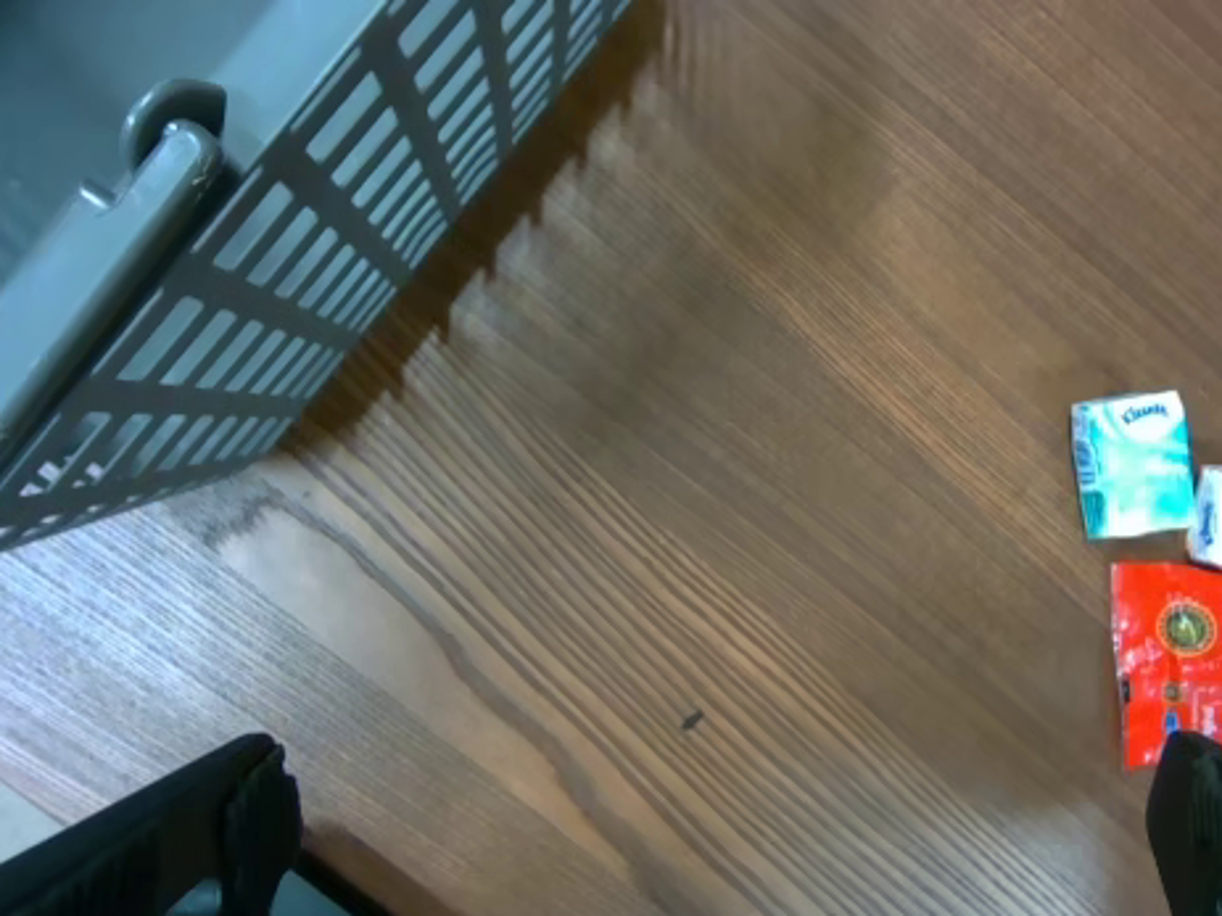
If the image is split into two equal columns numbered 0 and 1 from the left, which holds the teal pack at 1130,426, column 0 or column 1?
Column 1.

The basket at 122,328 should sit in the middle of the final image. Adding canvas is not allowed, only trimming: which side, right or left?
Right.

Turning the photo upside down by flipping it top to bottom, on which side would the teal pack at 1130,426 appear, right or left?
Right.

